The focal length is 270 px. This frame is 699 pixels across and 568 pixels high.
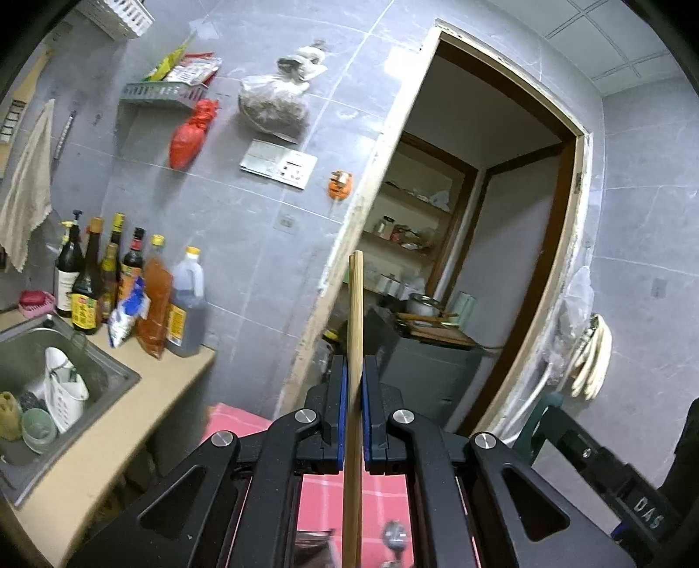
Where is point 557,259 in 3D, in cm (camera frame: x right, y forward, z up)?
(71.5, 72.2, 12.3)

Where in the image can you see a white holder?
[66, 393]

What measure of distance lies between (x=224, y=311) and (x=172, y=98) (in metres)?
0.558

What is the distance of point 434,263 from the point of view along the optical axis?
6.354 ft

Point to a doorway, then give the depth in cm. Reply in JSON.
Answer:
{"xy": [503, 219], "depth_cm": 138.1}

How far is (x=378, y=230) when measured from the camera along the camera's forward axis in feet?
6.226

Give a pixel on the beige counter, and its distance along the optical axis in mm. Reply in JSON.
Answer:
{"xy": [175, 372], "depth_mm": 472}

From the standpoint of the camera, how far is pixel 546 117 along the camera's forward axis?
2.153 ft

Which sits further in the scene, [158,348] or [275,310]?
[275,310]

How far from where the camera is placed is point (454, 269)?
1.802 metres

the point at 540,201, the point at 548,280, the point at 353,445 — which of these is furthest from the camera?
the point at 540,201

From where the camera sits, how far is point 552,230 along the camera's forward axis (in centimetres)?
76.6

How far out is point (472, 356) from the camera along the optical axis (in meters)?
1.151

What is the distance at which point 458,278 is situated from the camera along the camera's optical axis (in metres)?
1.746

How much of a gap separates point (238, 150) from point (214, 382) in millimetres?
612

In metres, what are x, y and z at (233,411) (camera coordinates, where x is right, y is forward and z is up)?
(-0.225, 0.444, -0.224)

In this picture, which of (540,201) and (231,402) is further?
(540,201)

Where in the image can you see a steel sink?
(112, 365)

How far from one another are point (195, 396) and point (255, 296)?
372 millimetres

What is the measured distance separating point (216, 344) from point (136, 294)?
0.251 m

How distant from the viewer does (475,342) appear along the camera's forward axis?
119.0cm
